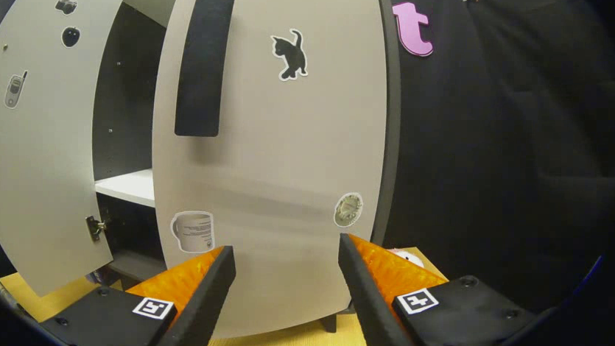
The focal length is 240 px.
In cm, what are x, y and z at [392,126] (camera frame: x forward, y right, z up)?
(28.0, 10.8, 6.2)

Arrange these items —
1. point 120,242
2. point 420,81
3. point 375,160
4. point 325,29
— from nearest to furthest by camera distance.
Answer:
point 325,29 < point 375,160 < point 120,242 < point 420,81

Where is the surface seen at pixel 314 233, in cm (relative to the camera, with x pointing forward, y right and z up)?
(25.8, 0.9, -7.8)

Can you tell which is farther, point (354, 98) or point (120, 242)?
point (120, 242)

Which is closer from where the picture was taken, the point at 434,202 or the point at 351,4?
the point at 351,4

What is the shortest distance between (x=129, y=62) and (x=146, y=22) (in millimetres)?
141

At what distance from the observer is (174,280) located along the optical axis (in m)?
0.096

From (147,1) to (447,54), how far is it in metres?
1.076

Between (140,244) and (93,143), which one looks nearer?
(93,143)

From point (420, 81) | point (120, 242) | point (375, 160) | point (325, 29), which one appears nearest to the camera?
point (325, 29)

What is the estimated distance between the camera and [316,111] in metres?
0.226

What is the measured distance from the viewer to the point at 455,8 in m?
0.717

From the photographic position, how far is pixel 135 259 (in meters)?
0.392

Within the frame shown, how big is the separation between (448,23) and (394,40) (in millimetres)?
911

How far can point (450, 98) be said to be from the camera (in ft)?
2.587

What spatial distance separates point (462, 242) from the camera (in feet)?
2.862

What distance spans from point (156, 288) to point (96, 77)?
1.468 ft

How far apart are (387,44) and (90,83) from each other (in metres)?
0.501

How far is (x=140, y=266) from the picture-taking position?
1.243 feet

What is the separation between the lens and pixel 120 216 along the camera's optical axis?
0.402m

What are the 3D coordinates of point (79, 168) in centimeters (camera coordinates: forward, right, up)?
(26.9, -39.4, -1.1)

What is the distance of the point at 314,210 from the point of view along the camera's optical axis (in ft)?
0.818

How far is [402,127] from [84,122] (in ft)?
3.050
